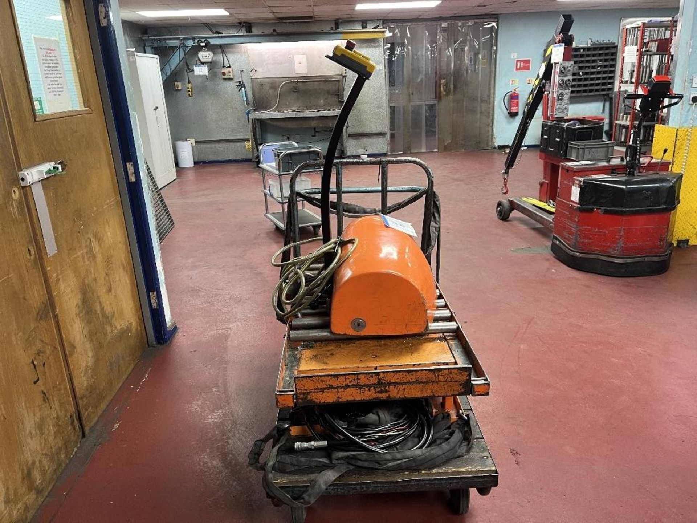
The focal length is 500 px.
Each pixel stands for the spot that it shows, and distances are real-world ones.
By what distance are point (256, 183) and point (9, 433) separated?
23.1 feet

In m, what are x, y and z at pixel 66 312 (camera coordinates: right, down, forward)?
(-1.27, 0.23, 2.26)

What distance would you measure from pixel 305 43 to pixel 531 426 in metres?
9.31

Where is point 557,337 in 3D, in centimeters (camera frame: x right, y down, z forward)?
(130, 47, 313)

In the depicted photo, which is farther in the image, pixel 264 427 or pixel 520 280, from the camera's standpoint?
pixel 520 280

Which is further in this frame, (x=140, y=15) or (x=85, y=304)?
(x=140, y=15)

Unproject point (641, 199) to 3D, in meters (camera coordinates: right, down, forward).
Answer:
(2.22, -0.47, 3.81)

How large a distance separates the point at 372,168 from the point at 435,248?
4.78 m

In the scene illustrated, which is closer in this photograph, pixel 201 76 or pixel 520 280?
pixel 520 280

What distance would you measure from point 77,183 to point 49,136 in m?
0.29

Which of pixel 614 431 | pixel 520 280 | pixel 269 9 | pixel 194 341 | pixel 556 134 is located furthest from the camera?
pixel 269 9

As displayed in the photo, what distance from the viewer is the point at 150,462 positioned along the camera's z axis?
87.7 inches

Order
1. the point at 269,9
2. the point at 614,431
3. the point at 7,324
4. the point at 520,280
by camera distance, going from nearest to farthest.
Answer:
the point at 7,324
the point at 614,431
the point at 520,280
the point at 269,9

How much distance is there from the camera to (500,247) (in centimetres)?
488

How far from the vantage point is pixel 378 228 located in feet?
6.98

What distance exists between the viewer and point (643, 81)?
27.2ft

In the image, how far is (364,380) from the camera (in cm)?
167

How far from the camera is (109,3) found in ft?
8.71

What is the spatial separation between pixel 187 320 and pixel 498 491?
242 centimetres

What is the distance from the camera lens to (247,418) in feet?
8.23

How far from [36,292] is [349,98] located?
1.49 meters

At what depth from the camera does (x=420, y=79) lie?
416 inches

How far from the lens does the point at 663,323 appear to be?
3.26 m
